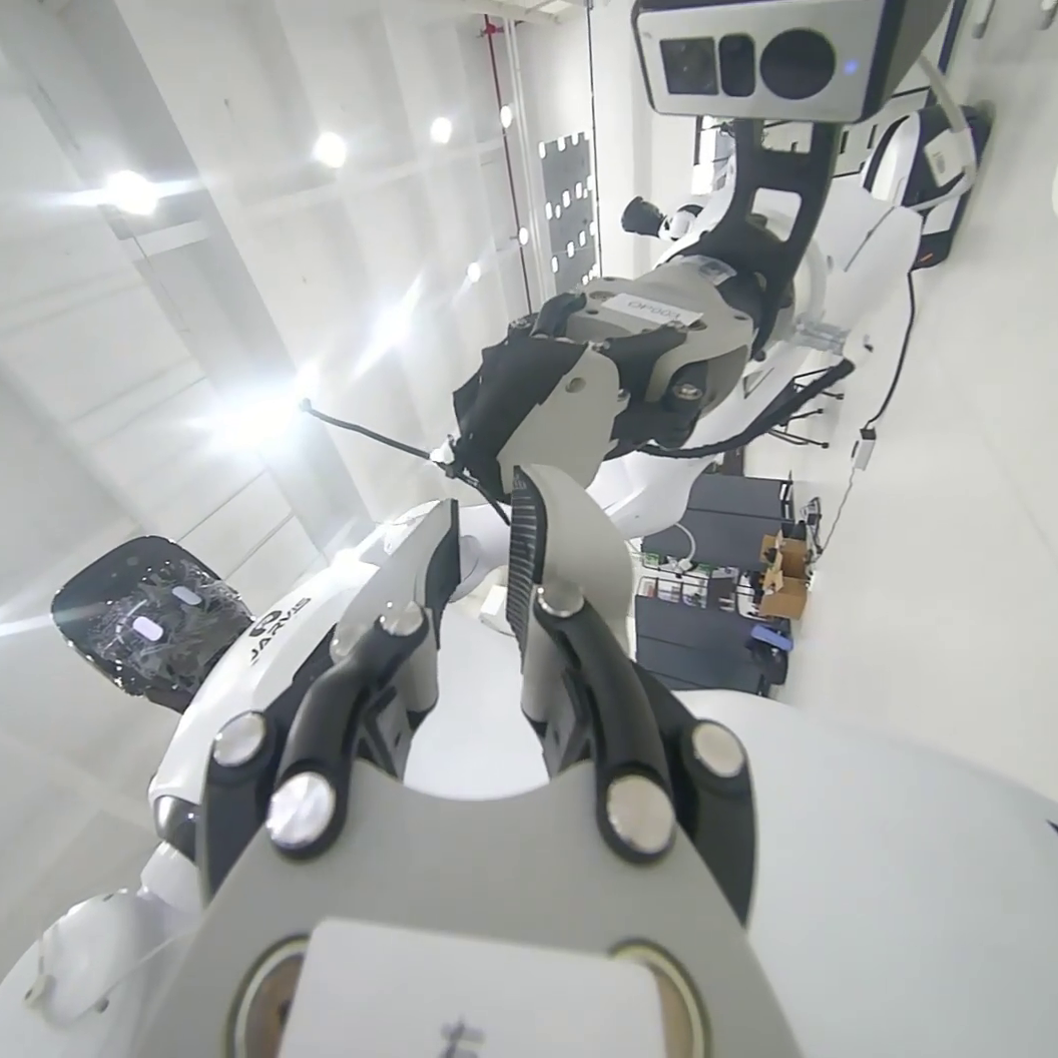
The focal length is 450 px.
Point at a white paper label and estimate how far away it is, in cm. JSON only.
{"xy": [375, 990], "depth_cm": 4.4}
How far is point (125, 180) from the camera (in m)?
3.61
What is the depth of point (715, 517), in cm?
469.4
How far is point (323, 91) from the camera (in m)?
4.50
